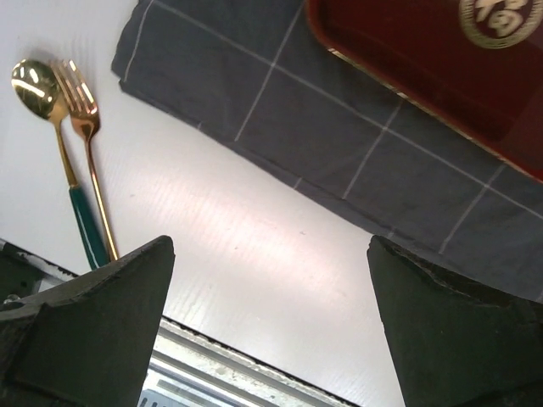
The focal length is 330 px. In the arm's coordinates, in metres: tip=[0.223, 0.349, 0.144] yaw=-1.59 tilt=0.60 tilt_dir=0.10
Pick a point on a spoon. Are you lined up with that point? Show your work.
Spoon: at (34, 80)
Where the gripper would land, going straight down: (282, 180)
Error right in the picture ≈ -0.186 m
Error up in the picture ≈ 0.074 m
Picture right, in the arm's axes = (cos(yaw), sin(yaw)) = (cos(-1.59), sin(-1.59)) = (-0.019, -1.000)
Picture up, in the arm's axes = (-sin(yaw), cos(yaw)) = (1.000, -0.019)
Move = error right × picture right + error up × picture up = -0.186 × (-0.019, -1.000) + 0.074 × (1.000, -0.019) = (0.078, 0.185) m
Target = tip + move = (0.223, 0.349) + (0.078, 0.185) = (0.301, 0.534) m
Distance to move = √(0.078² + 0.185²) = 0.201 m
Lined up (within 0.02 m)? 0.201 ≥ 0.02, so no
